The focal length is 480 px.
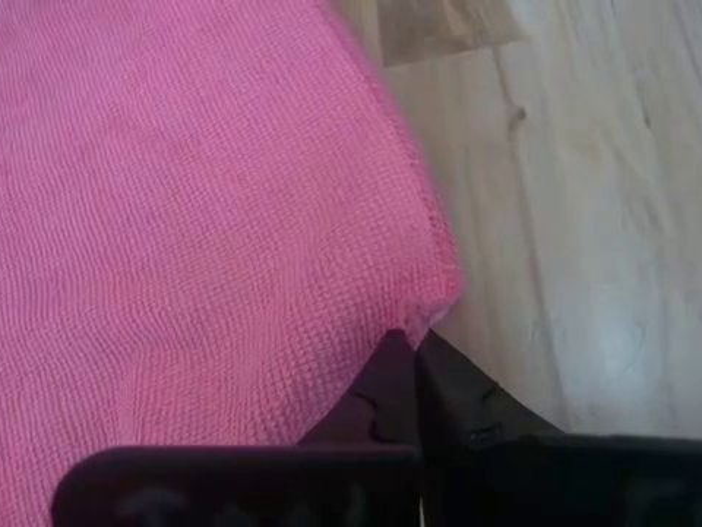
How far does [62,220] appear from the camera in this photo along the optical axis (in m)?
0.144

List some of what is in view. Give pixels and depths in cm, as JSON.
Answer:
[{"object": "pink cloth", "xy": [149, 220], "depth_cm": 13.8}]

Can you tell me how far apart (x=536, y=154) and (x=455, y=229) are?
29 mm

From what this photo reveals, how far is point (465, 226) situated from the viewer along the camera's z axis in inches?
4.88

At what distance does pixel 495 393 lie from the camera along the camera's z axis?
0.072 m

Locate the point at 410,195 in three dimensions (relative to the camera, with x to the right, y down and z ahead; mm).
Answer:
(15, -18, 123)

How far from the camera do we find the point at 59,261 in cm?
14.1

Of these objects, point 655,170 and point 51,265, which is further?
point 51,265

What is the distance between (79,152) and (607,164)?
153 mm

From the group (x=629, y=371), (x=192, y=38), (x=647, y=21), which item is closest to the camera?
(x=629, y=371)

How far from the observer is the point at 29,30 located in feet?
0.539

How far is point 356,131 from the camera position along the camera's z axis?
0.132m

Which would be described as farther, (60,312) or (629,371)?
(60,312)

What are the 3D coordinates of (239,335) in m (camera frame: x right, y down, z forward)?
(-0.029, 0.019, 0.125)

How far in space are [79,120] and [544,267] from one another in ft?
0.482

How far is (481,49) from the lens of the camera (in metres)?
0.137

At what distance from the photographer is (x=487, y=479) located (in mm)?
55

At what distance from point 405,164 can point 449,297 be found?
0.037 m
